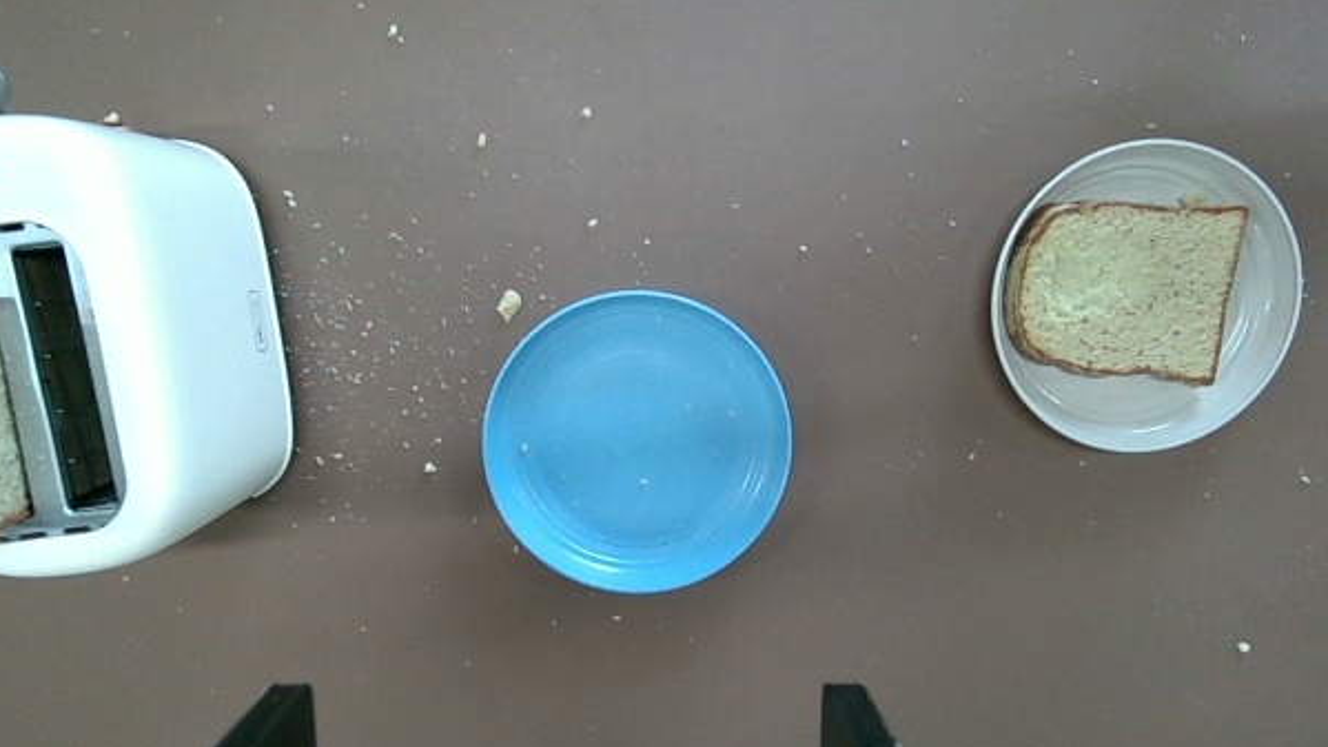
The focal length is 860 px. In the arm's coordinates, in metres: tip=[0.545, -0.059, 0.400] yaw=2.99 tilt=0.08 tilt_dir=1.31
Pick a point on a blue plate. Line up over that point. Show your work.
Blue plate: pixel (635, 439)
Going straight down, the gripper lands at: (615, 368)
Offset right in the image ≈ 0.012 m
Offset up in the image ≈ -0.048 m
Image right, in the arm's axes = (cos(yaw), sin(yaw)) = (cos(2.99), sin(2.99)) = (-0.989, 0.151)
Image up, in the arm's axes = (-sin(yaw), cos(yaw)) = (-0.151, -0.989)
Move = offset right · image right + offset up · image up = 0.012 · (-0.989, 0.151) + (-0.048) · (-0.151, -0.989) = (-0.005, 0.049) m
New position = tip + move = (0.545, -0.059) + (-0.005, 0.049) = (0.540, -0.010) m
Distance to move = √((-0.005)² + 0.049²) = 0.049 m
Lined up already (within 0.02 m)? 0.049 ≥ 0.02, so no
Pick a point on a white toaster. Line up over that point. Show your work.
White toaster: pixel (114, 251)
Going straight down, the gripper lands at: (615, 368)
Offset right in the image ≈ -0.228 m
Offset up in the image ≈ 0.086 m
Image right, in the arm's axes = (cos(yaw), sin(yaw)) = (cos(2.99), sin(2.99)) = (-0.989, 0.151)
Image up, in the arm's axes = (-sin(yaw), cos(yaw)) = (-0.151, -0.989)
Move = offset right · image right + offset up · image up = -0.228 · (-0.989, 0.151) + 0.086 · (-0.151, -0.989) = (0.213, -0.119) m
New position = tip + move = (0.545, -0.059) + (0.213, -0.119) = (0.758, -0.178) m
Distance to move = √(0.213² + (-0.119)²) = 0.244 m
Lined up already (within 0.02 m)? 0.244 ≥ 0.02, so no
